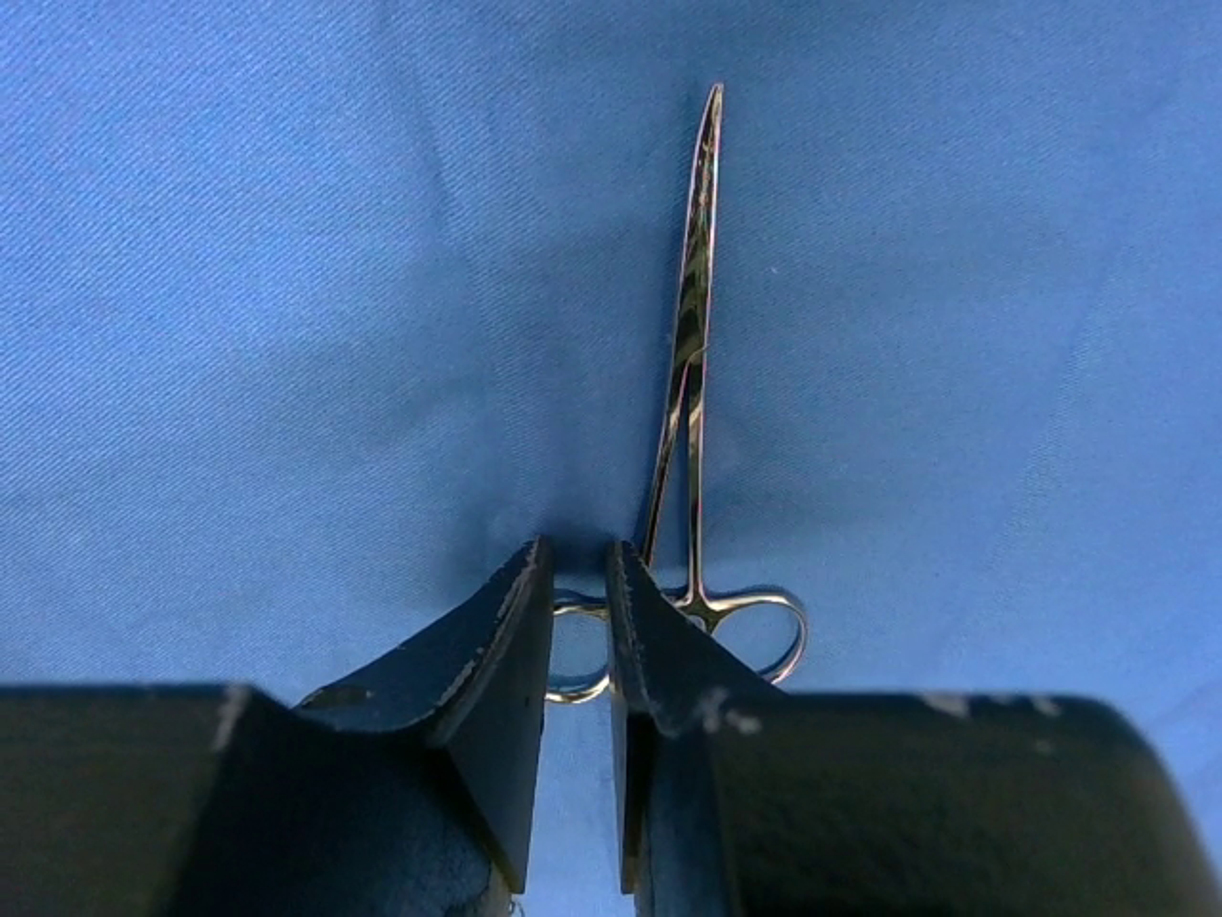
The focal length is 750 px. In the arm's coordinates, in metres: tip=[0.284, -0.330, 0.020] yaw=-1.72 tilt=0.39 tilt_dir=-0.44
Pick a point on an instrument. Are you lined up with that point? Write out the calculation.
Instrument: at (707, 610)
Where the gripper would land: (581, 549)
Gap right in the picture: about 0.026 m
Gap up in the picture: about -0.017 m
Picture right, in the arm's axes = (cos(yaw), sin(yaw)) = (cos(-1.72), sin(-1.72)) = (-0.149, -0.989)
Picture up, in the arm's axes = (-sin(yaw), cos(yaw)) = (0.989, -0.149)
Move = gap right * picture right + gap up * picture up = 0.026 * (-0.149, -0.989) + (-0.017) * (0.989, -0.149) = (-0.021, -0.023) m
Target = tip + move = (0.284, -0.330) + (-0.021, -0.023) = (0.263, -0.353) m
Distance to move = sqrt((-0.021)^2 + (-0.023)^2) = 0.031 m
Lined up (within 0.02 m)? 0.031 >= 0.02, so no
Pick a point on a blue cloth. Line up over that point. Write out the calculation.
Blue cloth: at (337, 291)
Where the gripper would land: (581, 549)
Gap right in the picture: about -0.038 m
Gap up in the picture: about 0.054 m
Picture right, in the arm's axes = (cos(yaw), sin(yaw)) = (cos(-1.72), sin(-1.72)) = (-0.149, -0.989)
Picture up, in the arm's axes = (-sin(yaw), cos(yaw)) = (0.989, -0.149)
Move = gap right * picture right + gap up * picture up = -0.038 * (-0.149, -0.989) + 0.054 * (0.989, -0.149) = (0.059, 0.030) m
Target = tip + move = (0.284, -0.330) + (0.059, 0.030) = (0.343, -0.300) m
Distance to move = sqrt(0.059^2 + 0.030^2) = 0.066 m
Lined up to begin with (within 0.02 m)? 0.066 >= 0.02, so no
